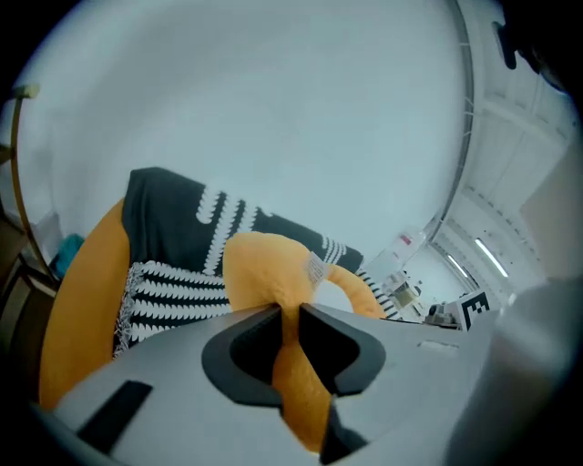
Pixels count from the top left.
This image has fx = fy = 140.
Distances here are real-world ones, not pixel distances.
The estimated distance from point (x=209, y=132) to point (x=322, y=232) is 0.68 m.
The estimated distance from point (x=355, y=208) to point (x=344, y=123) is 0.49 m.
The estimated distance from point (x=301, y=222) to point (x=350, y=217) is 0.35 m.
